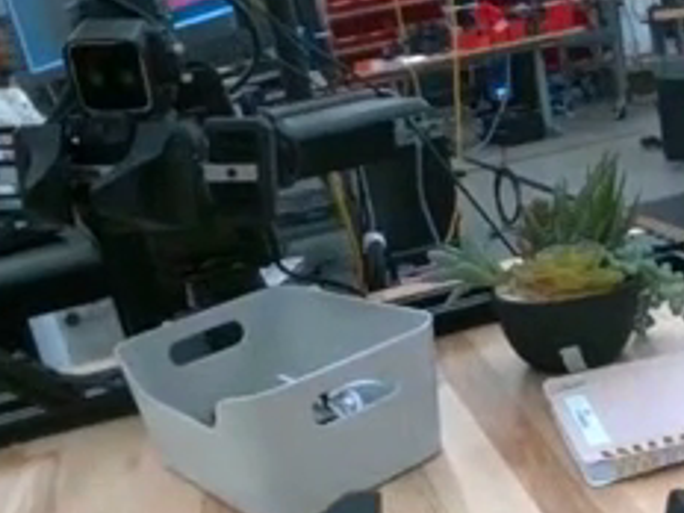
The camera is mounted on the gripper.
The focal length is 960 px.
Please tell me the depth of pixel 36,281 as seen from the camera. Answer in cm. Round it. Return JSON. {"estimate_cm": 124}
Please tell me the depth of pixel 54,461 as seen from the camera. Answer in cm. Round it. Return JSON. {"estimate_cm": 68}
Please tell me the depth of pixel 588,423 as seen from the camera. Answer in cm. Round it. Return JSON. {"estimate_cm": 52}
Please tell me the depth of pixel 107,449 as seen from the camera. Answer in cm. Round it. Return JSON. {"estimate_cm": 68}
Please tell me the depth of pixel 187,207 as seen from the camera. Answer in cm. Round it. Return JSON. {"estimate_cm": 57}
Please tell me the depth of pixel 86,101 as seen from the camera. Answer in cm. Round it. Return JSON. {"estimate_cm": 59}
